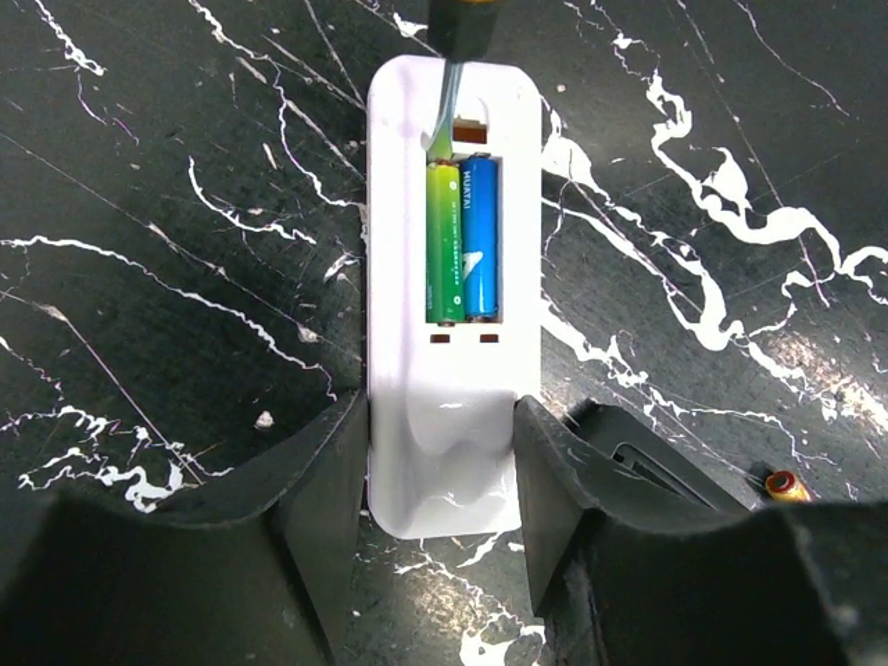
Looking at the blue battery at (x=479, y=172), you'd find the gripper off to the left in this shot.
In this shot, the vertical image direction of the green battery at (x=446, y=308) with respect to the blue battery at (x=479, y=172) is down.
